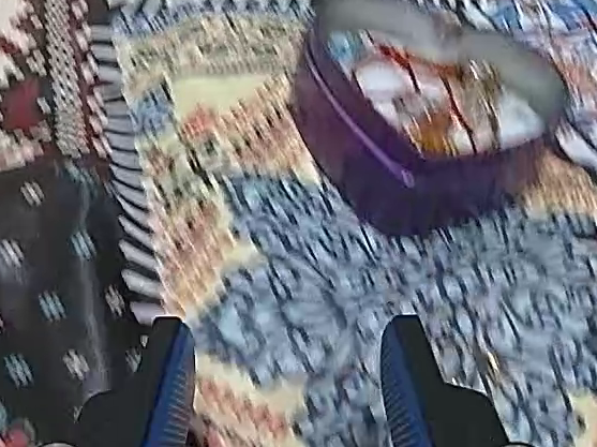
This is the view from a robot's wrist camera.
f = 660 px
Side to side, the width of the purple heart-shaped box seen at (398, 189) is about 0.087 m.
Of the purple heart-shaped box seen at (398, 189) and the patchwork bedspread seen at (11, 131), the one in front from the camera's view is the purple heart-shaped box.
The 3D distance between the purple heart-shaped box seen at (398, 189) and the patchwork bedspread seen at (11, 131) comes to 0.146 m.
